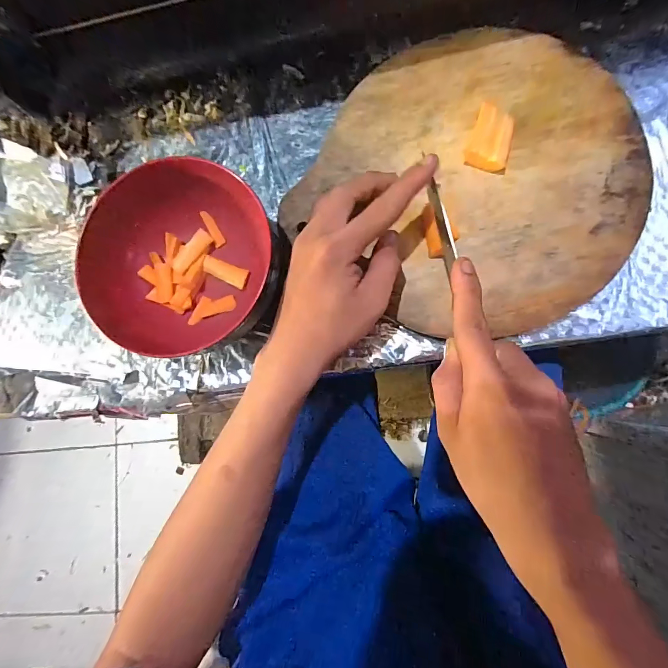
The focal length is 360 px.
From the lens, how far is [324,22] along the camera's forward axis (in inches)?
12.07

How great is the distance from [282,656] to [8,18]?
1.630ft

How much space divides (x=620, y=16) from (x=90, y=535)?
1.388 m

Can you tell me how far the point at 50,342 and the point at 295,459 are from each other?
9.73 inches

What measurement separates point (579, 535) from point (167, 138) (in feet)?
1.389

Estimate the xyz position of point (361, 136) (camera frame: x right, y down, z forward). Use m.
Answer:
(0.023, -0.160, 0.288)

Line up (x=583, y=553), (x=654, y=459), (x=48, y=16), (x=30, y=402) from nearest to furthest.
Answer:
(x=583, y=553), (x=48, y=16), (x=30, y=402), (x=654, y=459)

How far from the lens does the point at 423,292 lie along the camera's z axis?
269 millimetres

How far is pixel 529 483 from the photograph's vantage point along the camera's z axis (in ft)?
0.565

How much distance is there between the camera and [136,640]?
22.7 cm

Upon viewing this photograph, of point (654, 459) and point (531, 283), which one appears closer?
point (531, 283)

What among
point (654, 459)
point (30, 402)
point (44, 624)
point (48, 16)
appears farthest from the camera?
point (44, 624)

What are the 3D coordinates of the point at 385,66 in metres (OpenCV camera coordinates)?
(0.042, -0.219, 0.291)

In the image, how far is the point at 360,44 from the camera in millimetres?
312

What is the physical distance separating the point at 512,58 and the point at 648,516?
2.244 feet

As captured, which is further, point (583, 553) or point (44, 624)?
point (44, 624)

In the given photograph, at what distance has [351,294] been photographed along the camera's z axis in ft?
0.739

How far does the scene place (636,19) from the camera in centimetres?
28.7

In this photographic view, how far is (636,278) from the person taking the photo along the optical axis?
26.8 centimetres

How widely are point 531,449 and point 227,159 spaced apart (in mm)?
324

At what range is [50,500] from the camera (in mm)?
1023

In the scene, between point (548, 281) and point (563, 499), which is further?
point (548, 281)

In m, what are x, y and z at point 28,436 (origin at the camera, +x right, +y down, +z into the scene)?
(-0.889, 0.299, 1.056)
